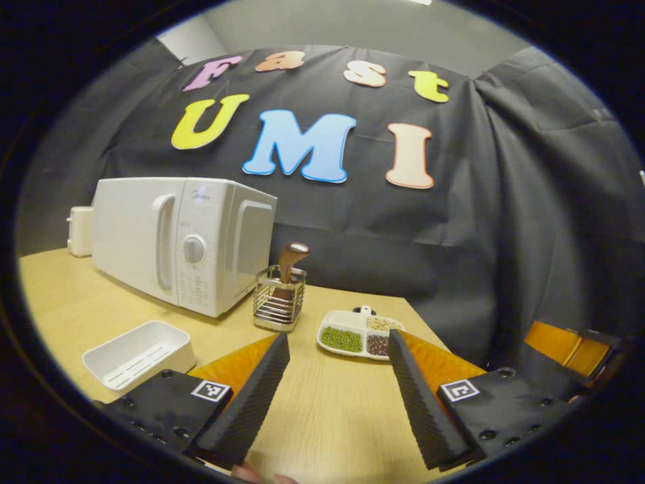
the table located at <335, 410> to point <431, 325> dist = 560 millimetres
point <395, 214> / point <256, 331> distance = 553 millimetres
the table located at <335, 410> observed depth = 175 millimetres
